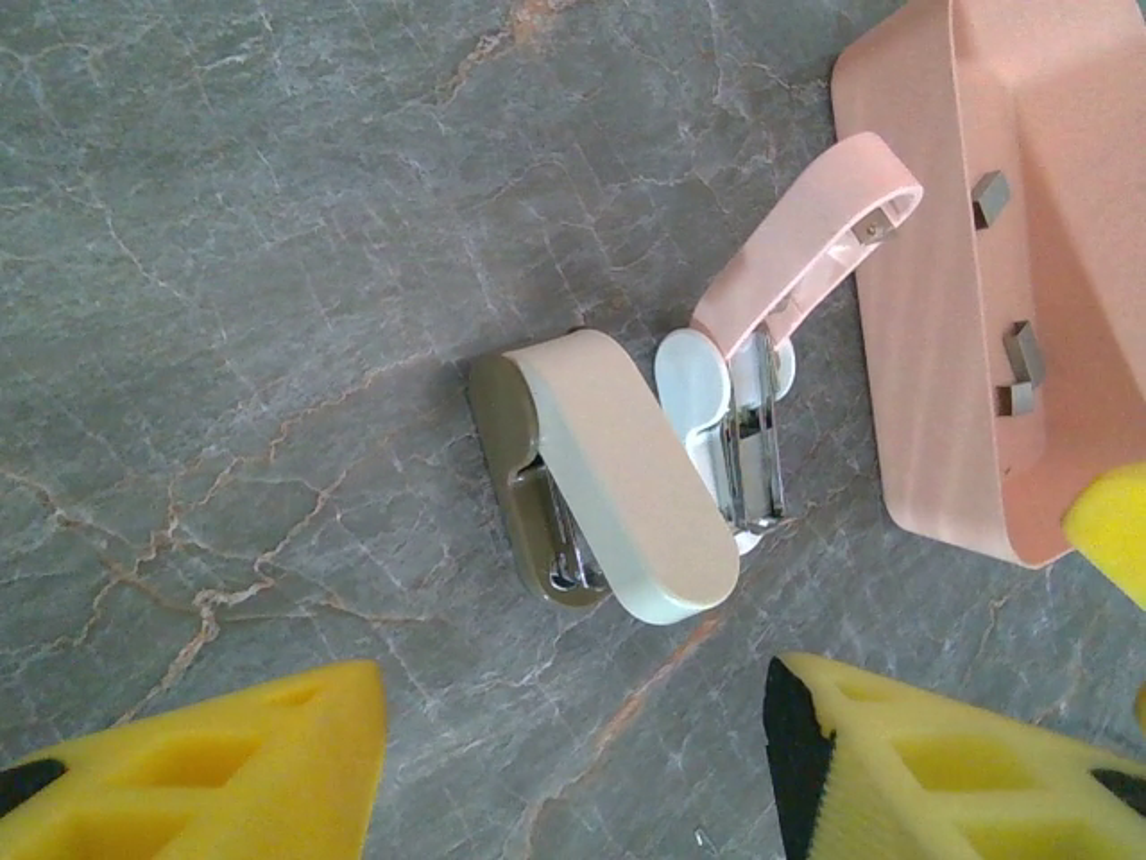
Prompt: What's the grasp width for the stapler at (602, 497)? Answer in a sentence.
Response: Width-wise, the stapler at (602, 497) comes in at 4.3 centimeters.

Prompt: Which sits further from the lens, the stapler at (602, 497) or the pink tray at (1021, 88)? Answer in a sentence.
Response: Between the pink tray at (1021, 88) and the stapler at (602, 497), the one lying at greater depth is the pink tray.

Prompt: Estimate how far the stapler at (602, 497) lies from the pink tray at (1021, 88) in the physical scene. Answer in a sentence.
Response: The distance separating the pink tray at (1021, 88) and the stapler at (602, 497) is roughly 27.2 centimeters.

